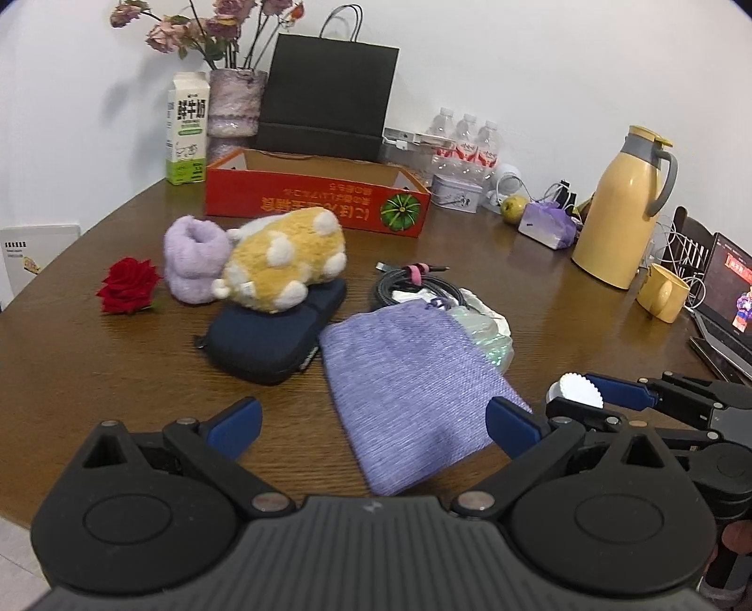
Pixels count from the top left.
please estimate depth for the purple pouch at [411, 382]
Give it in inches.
8.1 in

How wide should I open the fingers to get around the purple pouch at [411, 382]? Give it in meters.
0.096 m

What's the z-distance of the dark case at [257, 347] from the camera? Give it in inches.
8.4 in

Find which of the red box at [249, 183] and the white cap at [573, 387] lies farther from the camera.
The red box

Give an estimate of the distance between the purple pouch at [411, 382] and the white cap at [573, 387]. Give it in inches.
4.2 in

